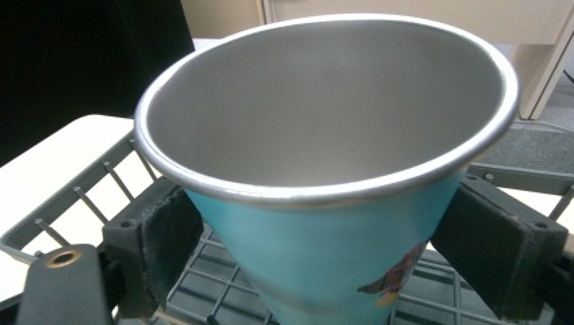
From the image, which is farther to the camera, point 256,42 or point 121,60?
point 121,60

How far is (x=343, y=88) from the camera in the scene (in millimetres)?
106

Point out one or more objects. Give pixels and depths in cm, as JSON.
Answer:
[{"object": "turquoise steel cup", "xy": [325, 169], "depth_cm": 12.9}]

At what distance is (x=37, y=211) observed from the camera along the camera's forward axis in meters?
0.133

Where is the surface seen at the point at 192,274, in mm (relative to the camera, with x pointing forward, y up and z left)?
(188, -72, 60)

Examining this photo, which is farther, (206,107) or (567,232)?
(206,107)

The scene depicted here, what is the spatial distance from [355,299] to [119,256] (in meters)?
0.056

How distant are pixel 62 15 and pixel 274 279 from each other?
1.369 meters

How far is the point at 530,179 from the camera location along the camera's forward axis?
11.8 cm

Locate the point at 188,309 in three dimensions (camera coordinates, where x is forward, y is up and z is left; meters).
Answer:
(0.176, -0.089, 0.059)

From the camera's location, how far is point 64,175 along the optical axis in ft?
1.071

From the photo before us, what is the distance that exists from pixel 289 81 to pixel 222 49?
1.07 inches

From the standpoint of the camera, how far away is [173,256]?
7.7cm

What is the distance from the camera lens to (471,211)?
0.074m

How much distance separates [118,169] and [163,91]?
0.291 meters

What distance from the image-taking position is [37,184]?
1.046ft

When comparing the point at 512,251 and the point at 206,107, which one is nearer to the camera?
the point at 512,251

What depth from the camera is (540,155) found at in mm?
1135
